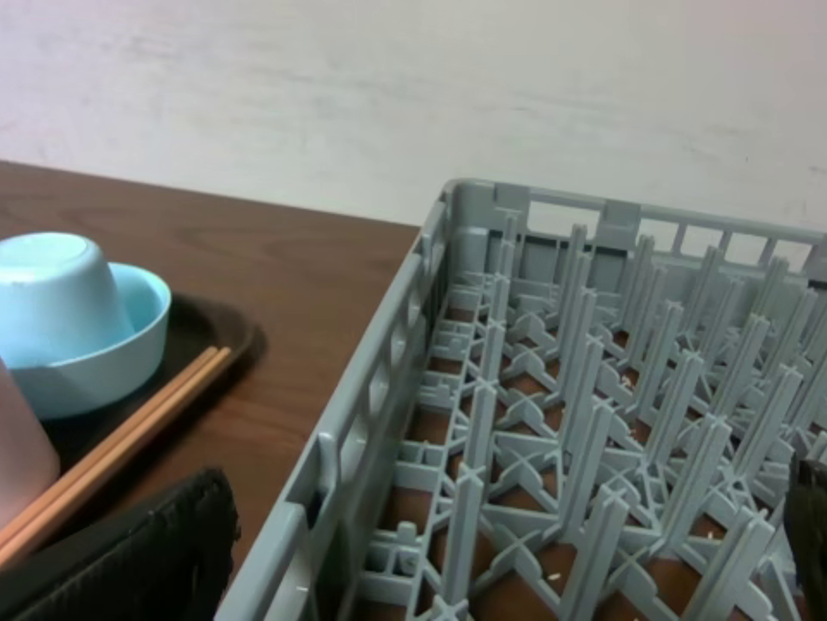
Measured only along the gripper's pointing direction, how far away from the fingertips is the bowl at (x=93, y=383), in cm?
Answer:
~18.7 centimetres
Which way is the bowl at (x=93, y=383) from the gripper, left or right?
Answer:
Left
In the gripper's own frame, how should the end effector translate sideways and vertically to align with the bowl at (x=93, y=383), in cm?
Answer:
22.4 centimetres to the left and 9.3 centimetres down
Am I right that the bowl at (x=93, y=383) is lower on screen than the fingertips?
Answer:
No
